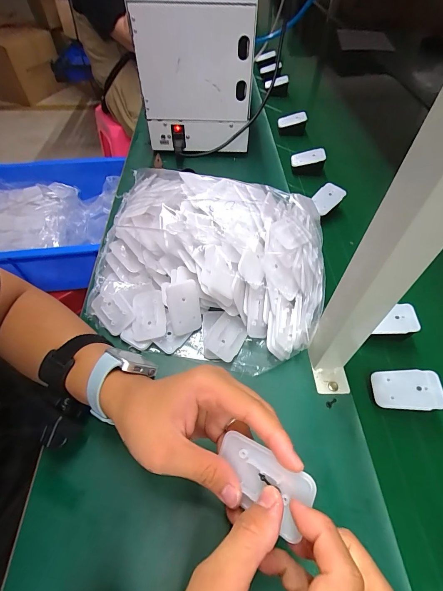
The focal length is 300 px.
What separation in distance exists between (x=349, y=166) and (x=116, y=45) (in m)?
0.991

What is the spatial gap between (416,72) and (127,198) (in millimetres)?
1205

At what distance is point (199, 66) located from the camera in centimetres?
53.8

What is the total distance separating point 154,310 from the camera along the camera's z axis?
15.68 inches

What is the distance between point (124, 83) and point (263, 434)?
142.6 cm

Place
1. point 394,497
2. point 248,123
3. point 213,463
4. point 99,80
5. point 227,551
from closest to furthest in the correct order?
point 227,551 → point 213,463 → point 394,497 → point 248,123 → point 99,80

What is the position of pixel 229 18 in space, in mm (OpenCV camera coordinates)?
(12, -432, 469)

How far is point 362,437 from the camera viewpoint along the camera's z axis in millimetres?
327

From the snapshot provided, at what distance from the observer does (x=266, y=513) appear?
17.6cm

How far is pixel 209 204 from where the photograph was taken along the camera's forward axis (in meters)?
0.405

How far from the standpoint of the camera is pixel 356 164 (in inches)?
47.38

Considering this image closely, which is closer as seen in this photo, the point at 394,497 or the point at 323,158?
the point at 394,497

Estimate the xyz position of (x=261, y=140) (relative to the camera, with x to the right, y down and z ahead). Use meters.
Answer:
(0.086, -0.333, 0.645)

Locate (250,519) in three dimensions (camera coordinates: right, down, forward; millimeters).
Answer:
(17, 129, 173)

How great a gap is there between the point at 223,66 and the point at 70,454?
0.640 meters

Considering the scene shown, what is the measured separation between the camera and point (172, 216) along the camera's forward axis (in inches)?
15.69

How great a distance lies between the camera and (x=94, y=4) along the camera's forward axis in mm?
1014

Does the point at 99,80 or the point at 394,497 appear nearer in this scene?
the point at 394,497

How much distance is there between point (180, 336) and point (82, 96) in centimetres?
162.8

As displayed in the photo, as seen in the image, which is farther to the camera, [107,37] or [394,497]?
[107,37]

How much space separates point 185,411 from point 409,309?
1.075 ft

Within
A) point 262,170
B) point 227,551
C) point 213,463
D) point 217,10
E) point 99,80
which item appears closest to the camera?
point 227,551

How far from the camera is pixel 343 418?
339mm
